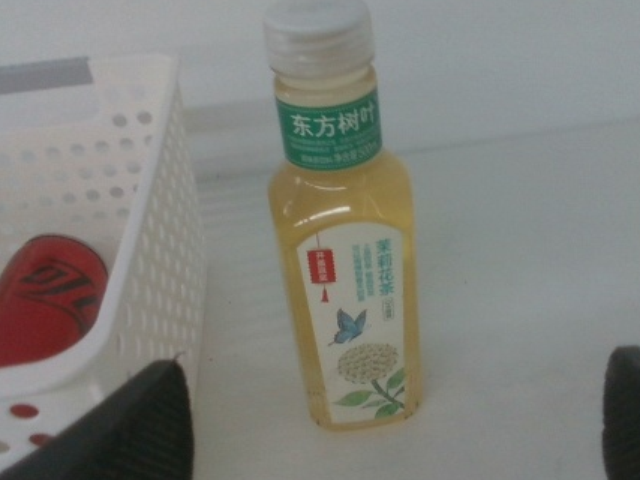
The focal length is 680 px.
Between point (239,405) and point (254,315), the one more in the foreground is point (239,405).
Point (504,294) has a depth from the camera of 41.0 cm.
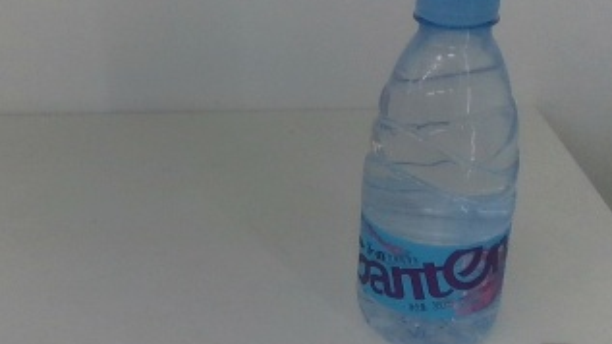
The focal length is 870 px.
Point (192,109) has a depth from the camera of 64.0 cm.
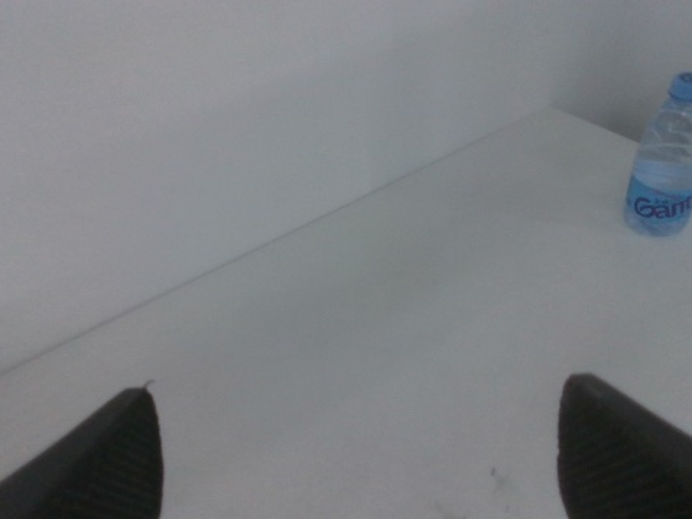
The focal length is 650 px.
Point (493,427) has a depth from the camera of 51.9 cm.
